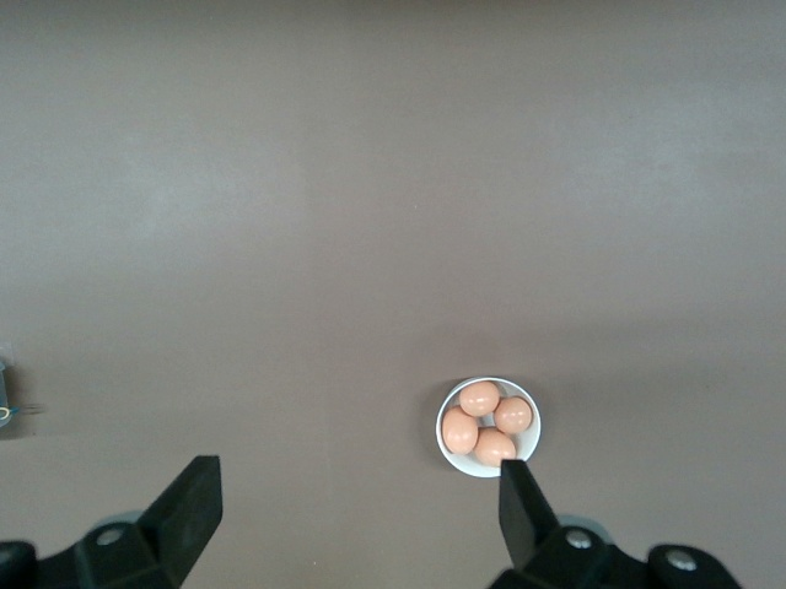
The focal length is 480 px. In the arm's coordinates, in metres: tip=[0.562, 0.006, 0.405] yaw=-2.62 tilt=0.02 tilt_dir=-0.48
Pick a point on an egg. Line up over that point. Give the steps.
Egg: at (459, 428)
Where the gripper would land: (387, 313)
Offset right in the picture ≈ 0.080 m
Offset up in the picture ≈ -0.127 m
Picture right, in the arm's axes = (cos(yaw), sin(yaw)) = (cos(-2.62), sin(-2.62)) = (-0.867, -0.498)
Picture up, in the arm's axes = (-sin(yaw), cos(yaw)) = (0.498, -0.867)
Move = offset right × picture right + offset up × picture up = 0.080 × (-0.867, -0.498) + (-0.127) × (0.498, -0.867) = (-0.133, 0.070) m
Goal = tip + move = (0.562, 0.006) + (-0.133, 0.070) = (0.429, 0.076) m
Distance to move = √((-0.133)² + 0.070²) = 0.150 m
Lined up already (within 0.02 m)? 0.150 ≥ 0.02, so no
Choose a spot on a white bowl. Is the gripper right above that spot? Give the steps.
White bowl: at (525, 441)
Where the gripper would land: (387, 313)
Offset right in the picture ≈ 0.156 m
Offset up in the picture ≈ -0.145 m
Picture right, in the arm's axes = (cos(yaw), sin(yaw)) = (cos(-2.62), sin(-2.62)) = (-0.867, -0.498)
Picture up, in the arm's axes = (-sin(yaw), cos(yaw)) = (0.498, -0.867)
Move = offset right × picture right + offset up × picture up = 0.156 × (-0.867, -0.498) + (-0.145) × (0.498, -0.867) = (-0.207, 0.048) m
Goal = tip + move = (0.562, 0.006) + (-0.207, 0.048) = (0.355, 0.054) m
Distance to move = √((-0.207)² + 0.048²) = 0.212 m
Lined up (within 0.02 m)? 0.212 ≥ 0.02, so no
